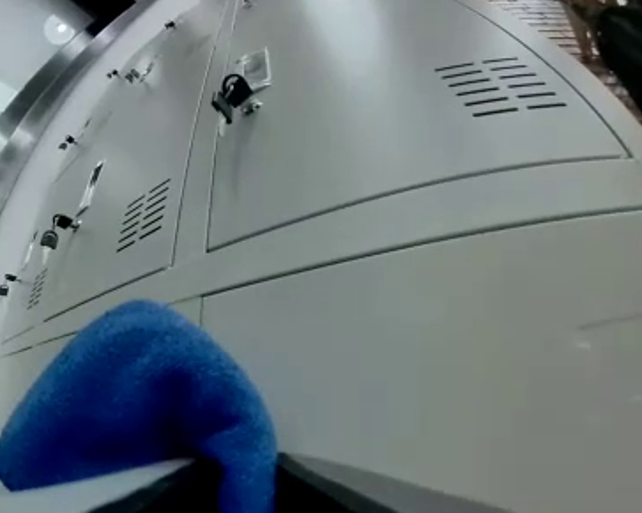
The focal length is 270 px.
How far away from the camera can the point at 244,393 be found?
0.270ft

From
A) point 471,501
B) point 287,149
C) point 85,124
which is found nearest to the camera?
point 471,501

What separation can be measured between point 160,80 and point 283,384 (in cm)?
57.8

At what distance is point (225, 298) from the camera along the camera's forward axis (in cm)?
14.2

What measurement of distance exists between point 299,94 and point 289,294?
0.171 m

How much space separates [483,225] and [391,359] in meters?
0.073

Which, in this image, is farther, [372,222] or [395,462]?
[372,222]

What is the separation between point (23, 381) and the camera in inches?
7.34

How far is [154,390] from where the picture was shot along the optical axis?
69 mm

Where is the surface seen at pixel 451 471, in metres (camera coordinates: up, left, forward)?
(-0.073, -0.053, 0.078)

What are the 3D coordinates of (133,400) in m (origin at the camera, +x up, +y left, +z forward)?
(-0.046, 0.061, 0.065)

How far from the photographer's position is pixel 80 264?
23.1 cm

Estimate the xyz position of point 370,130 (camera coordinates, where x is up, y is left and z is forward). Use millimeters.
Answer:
(78, -32, 168)

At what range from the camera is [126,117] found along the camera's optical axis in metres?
0.405

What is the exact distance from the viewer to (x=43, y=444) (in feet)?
0.138

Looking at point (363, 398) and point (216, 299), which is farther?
point (216, 299)

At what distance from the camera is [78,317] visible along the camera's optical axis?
18.8cm

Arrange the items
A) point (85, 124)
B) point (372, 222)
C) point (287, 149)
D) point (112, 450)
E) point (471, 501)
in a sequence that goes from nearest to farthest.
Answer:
point (112, 450)
point (471, 501)
point (372, 222)
point (287, 149)
point (85, 124)

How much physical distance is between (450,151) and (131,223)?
0.842ft

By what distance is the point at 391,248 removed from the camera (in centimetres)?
12.8

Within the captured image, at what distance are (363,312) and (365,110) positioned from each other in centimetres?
13.5

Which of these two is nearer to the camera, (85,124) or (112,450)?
(112,450)

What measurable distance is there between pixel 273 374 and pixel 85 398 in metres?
0.080
